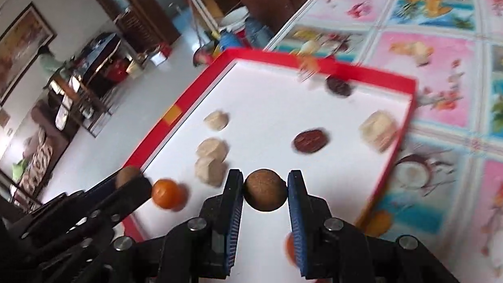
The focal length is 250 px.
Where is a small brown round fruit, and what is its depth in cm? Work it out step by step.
Pixel: (264, 189)
Opposite edges: (265, 169), (265, 211)
Apparent size = 211 - 169 = 42 px
Physical size ≈ 2.0 cm
Distance = focal length * physical size / apparent size = 250 * 2.0 / 42 = 11.9 cm
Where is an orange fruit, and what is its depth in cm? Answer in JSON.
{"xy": [168, 195], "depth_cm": 21.9}
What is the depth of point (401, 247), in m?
0.061
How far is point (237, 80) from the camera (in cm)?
33.1
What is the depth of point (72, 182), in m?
2.176
